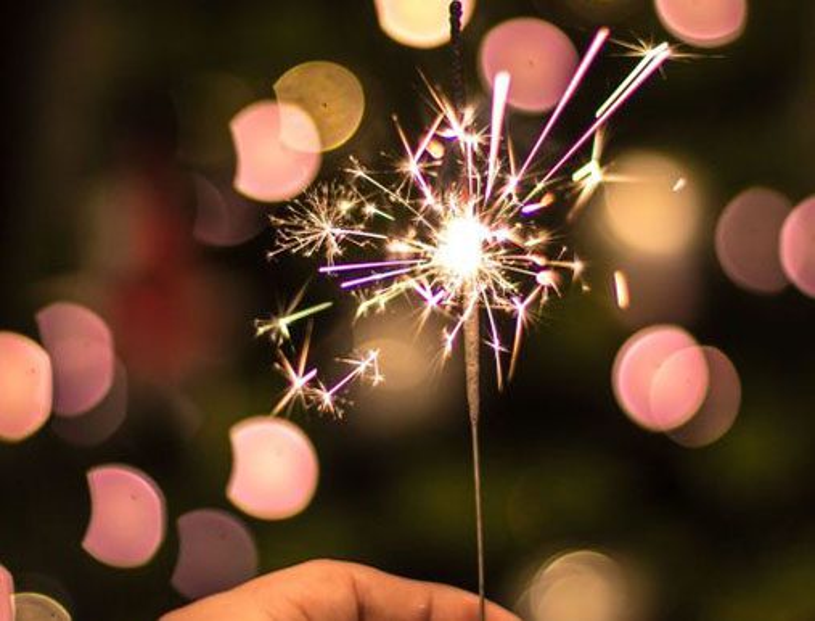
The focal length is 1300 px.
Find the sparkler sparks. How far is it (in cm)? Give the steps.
Pixel: (454, 226)
Edge pixels: (280, 364), (669, 55)
Size in the image = √((669 − 280)² + (364 − 55)²) = 497 px
True size ≈ 11.5 cm
Depth = focal length × true size / size in the image = 1300 × 11.5 / 497 = 30.1 cm
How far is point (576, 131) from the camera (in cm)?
30.1
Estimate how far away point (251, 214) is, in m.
0.309
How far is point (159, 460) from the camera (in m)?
0.310
